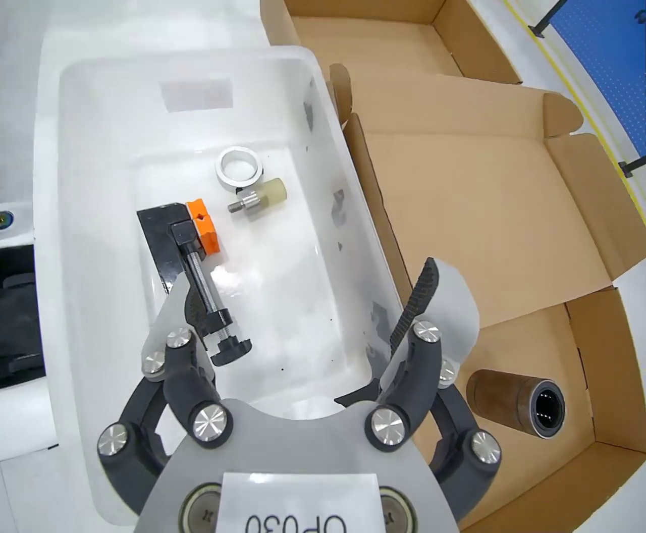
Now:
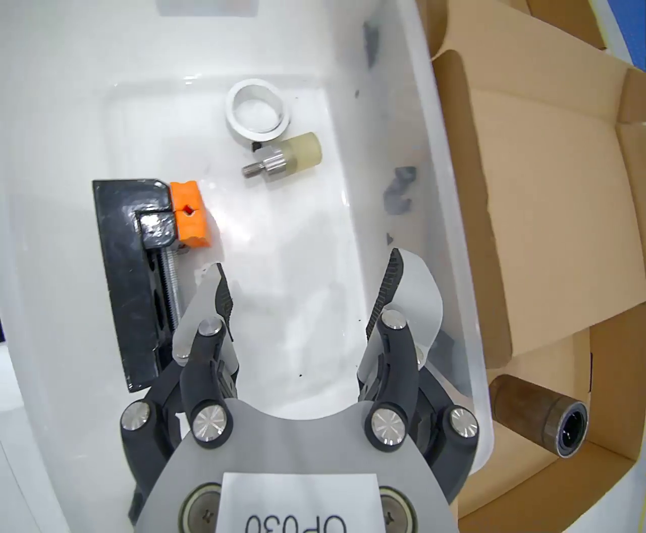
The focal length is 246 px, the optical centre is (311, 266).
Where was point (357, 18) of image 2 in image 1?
[300, 100]
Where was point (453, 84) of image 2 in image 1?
[360, 133]
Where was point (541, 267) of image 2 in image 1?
[474, 258]
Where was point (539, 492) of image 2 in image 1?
[547, 495]
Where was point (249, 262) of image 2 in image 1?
[235, 276]
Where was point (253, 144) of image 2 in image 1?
[236, 189]
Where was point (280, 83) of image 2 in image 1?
[256, 147]
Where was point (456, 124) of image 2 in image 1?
[366, 158]
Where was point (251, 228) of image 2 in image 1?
[237, 251]
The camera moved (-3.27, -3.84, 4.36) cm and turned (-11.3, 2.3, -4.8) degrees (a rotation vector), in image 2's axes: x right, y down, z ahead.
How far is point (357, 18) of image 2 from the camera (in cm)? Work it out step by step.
Match in image 1: (300, 100)
Lens distortion: too large to triangulate
Estimated depth ≈ 14.3 cm
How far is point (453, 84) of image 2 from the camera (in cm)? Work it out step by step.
Match in image 1: (360, 133)
Lens distortion: too large to triangulate
Estimated depth ≈ 11.7 cm
